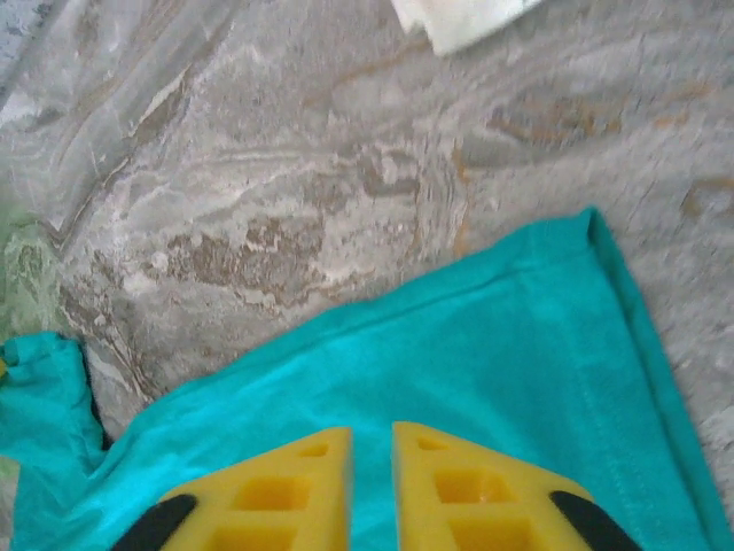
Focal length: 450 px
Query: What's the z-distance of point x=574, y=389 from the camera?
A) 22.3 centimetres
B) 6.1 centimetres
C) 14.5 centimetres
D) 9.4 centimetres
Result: C
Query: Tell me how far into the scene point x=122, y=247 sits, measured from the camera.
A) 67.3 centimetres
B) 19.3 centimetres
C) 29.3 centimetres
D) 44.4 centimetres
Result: C
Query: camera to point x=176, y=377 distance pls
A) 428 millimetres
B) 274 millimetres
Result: B
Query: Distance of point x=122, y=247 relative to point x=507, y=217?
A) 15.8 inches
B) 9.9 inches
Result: B
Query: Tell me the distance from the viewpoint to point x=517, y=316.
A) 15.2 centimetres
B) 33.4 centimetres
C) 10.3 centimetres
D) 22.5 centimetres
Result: A
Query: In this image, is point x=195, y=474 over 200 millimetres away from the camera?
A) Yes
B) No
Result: A
